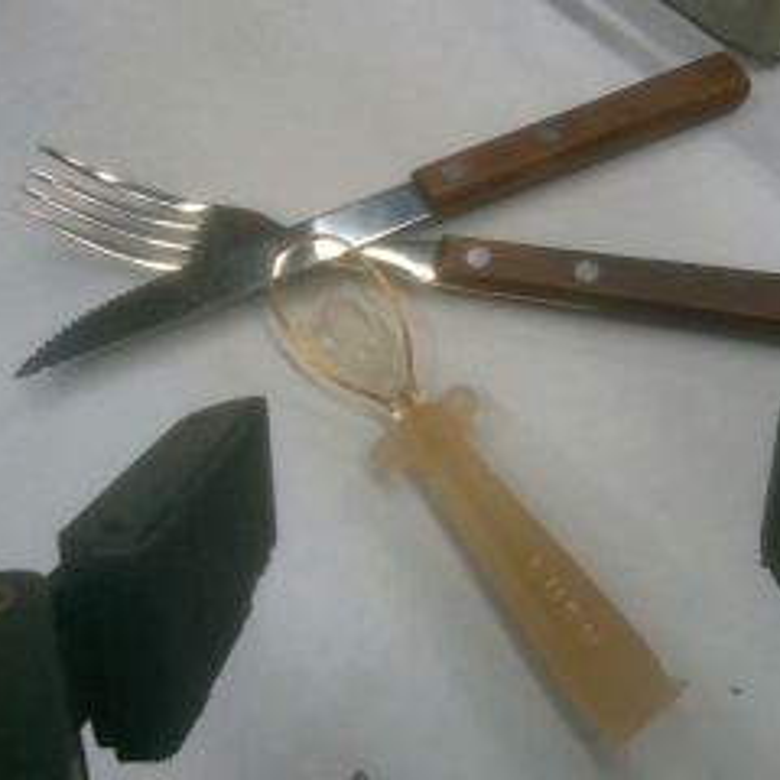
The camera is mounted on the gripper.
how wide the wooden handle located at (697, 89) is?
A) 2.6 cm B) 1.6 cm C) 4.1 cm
B
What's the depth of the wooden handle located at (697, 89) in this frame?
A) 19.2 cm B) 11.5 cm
A
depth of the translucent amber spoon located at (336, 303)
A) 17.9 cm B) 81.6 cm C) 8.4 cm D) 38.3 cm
A
